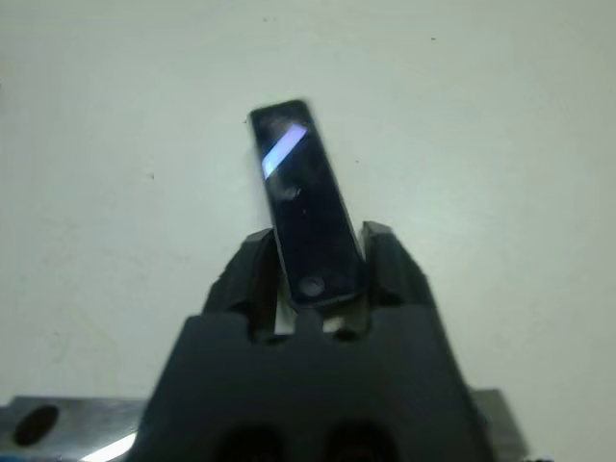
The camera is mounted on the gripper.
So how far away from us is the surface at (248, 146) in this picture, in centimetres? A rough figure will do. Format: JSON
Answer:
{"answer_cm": 15}
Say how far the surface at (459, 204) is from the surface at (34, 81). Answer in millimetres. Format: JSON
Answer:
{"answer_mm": 264}
